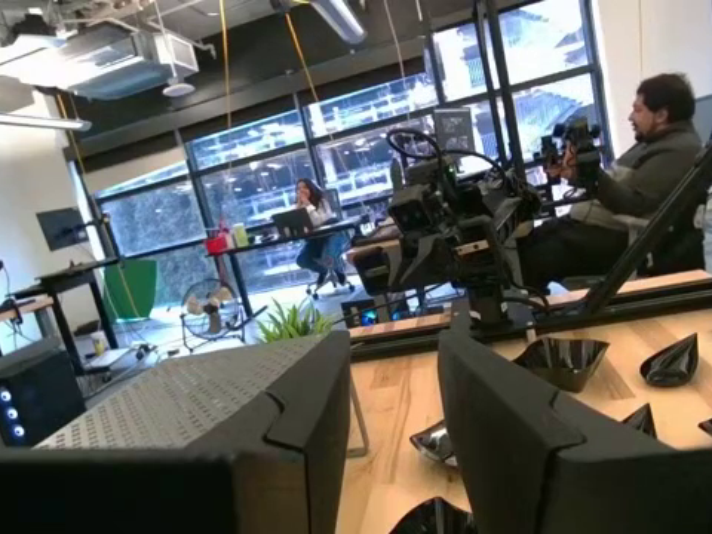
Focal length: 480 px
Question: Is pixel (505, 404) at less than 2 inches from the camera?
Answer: No

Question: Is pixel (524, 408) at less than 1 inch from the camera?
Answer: No

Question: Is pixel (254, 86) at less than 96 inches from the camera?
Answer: No

